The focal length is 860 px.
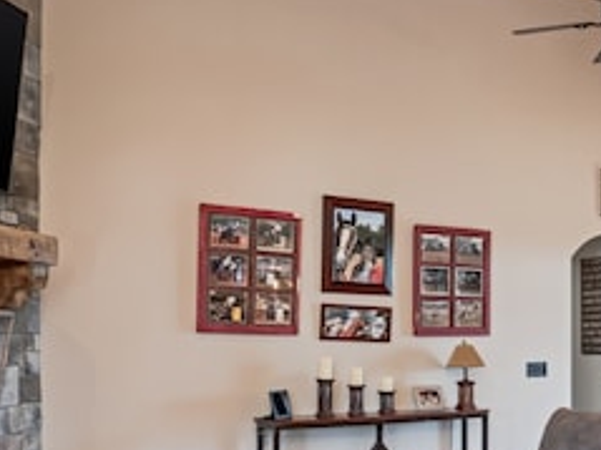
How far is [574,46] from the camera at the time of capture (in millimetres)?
6868

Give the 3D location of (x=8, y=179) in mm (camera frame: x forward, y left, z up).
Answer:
(4432, 1415, 202)

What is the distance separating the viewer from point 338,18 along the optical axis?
585cm

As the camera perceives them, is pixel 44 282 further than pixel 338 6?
No

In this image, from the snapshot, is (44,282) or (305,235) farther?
(305,235)

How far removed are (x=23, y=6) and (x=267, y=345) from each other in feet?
7.48

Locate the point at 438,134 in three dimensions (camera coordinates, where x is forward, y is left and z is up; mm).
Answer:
(6131, -985, 624)

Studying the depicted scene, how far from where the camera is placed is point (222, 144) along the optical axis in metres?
5.35

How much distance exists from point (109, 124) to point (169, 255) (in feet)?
2.60

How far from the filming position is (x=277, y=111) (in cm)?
556

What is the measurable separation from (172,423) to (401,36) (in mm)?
3025

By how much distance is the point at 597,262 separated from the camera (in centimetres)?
767

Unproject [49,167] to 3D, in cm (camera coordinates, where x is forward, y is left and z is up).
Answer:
(483, 133, 29)

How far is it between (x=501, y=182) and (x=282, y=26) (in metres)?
1.96

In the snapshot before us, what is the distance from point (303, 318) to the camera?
5.47 m

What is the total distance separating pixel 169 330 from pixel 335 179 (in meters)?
1.49

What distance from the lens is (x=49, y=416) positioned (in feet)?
15.2

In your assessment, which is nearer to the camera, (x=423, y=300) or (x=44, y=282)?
(x=44, y=282)

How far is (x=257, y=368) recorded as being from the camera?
17.3 ft

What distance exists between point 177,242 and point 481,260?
2.28 metres

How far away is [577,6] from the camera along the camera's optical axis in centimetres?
695
